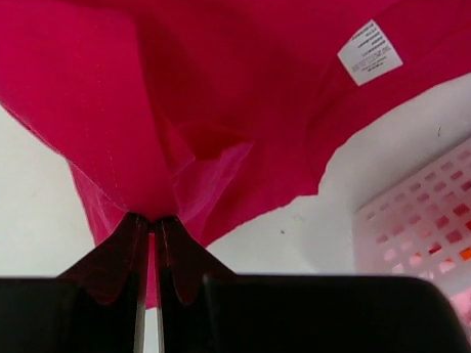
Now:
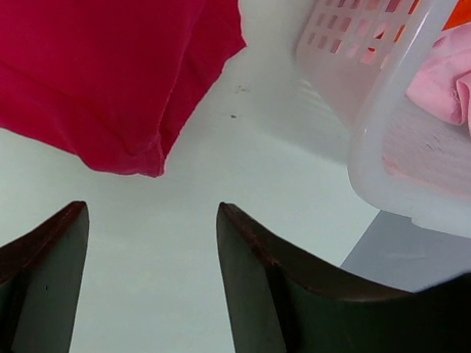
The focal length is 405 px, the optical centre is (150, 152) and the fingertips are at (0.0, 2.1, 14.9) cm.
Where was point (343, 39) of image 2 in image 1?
[389, 240]
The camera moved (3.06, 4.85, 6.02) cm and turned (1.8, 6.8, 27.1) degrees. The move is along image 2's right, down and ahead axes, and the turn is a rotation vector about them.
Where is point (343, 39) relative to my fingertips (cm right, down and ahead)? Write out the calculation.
Same point in image 1: (389, 240)
Lens distortion: small
Without the rotation = (389, 240) rotated by (-1.8, -6.8, -27.1) degrees = (346, 146)
Parallax in y = 146 - 39 = 107 px
Pixels from centre = 146 - 152 = -6 px
Depth = (focal length * move down - pixels from centre * move ahead) / parallax = (405 * 4.85 - (-6) * 6.02) / 107 = (1964.25 - (-36.12)) / 107 = 2000.37 / 107 = 18.7 cm
Right of the camera = (x - centre x) * depth / focal length = (343 - 150) * 18.7 / 405 = 8.9 cm
Down from the camera = (y - centre y) * depth / focal length = (39 - 152) * 18.7 / 405 = -5.2 cm
From the fingertips = (right, down, depth) - fingertips = (8.9, -5.2, 18.7) - (0.0, 2.1, 14.9) = (8.9, -7.3, 3.8) cm
If I closed now, would that point be between the fingertips? no
